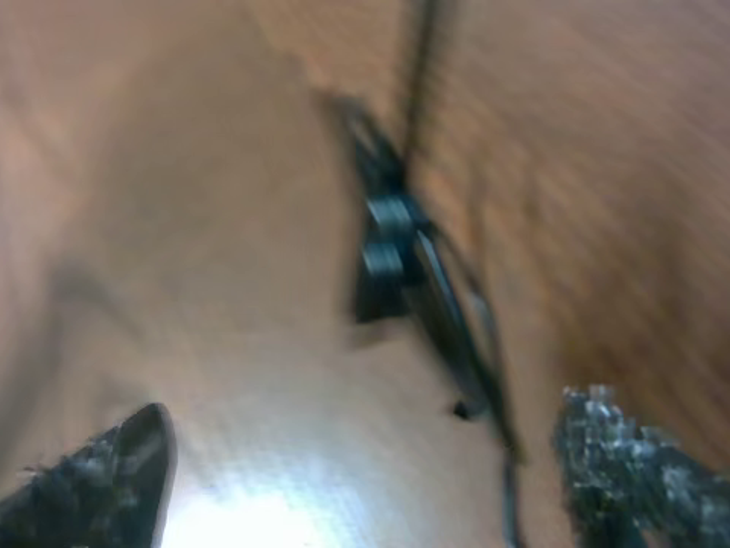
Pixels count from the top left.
Tell me if the surface at (704, 184) is nearer to the camera than 14 inches. Yes or no?
yes
Of the surface at (245, 194) and the surface at (145, 113), which has the smaller depth?
surface at (245, 194)
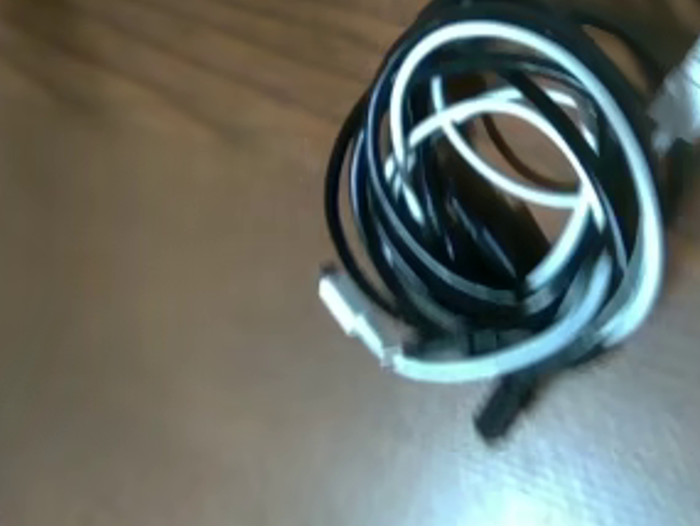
Tell me if the surface at (227, 293) is nearer to the camera than 26 inches. Yes or no?
yes
Of the surface at (374, 11) and the surface at (630, 210), which has the smaller depth?
surface at (630, 210)
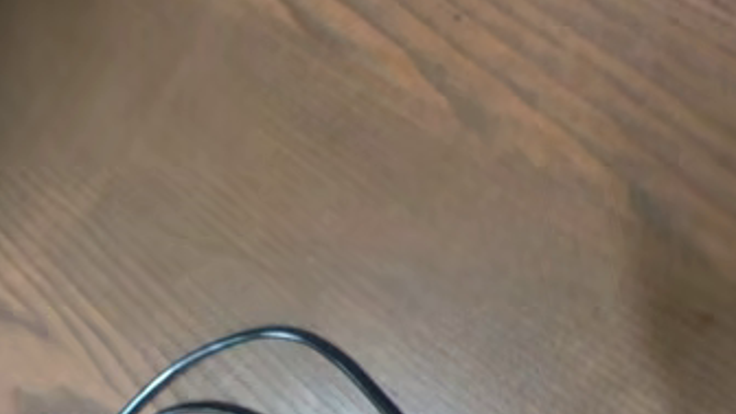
Tell me if the surface at (539, 228) is nearer to the camera than 5 inches. Yes or no?
no
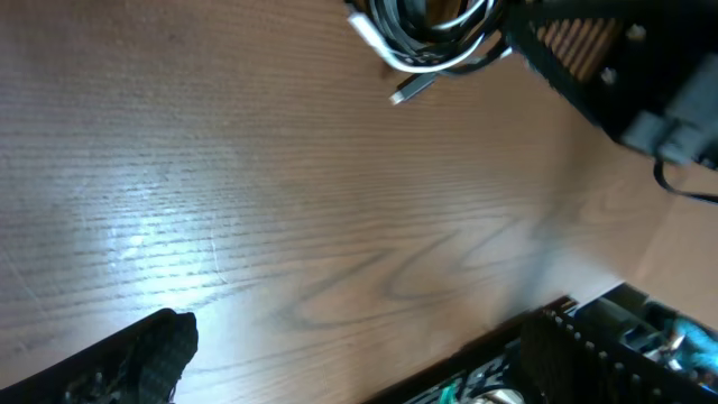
Tell me if the surface at (165, 205) is nearer to the camera than 20 inches. Yes or no?
yes
